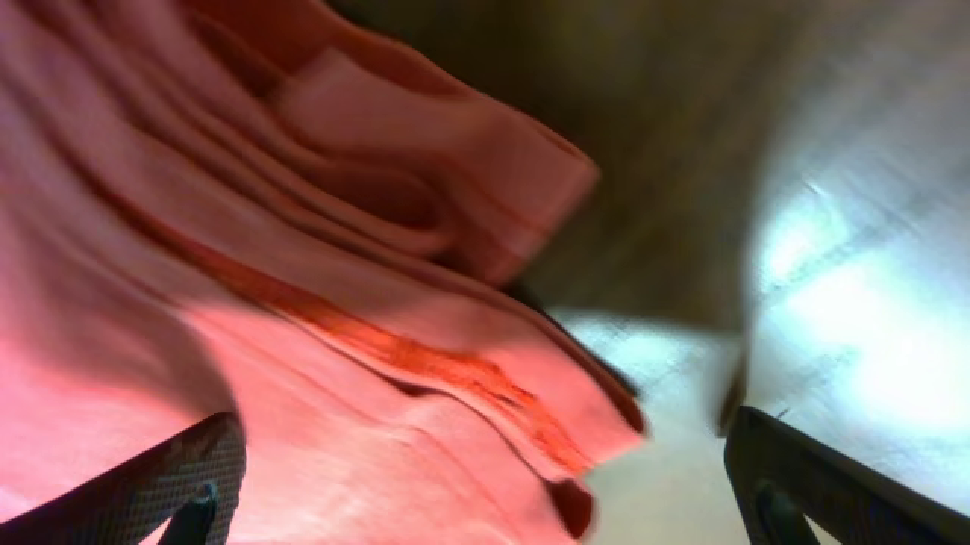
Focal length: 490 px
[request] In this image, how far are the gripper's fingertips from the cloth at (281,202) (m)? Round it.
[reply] Close to 0.06 m.
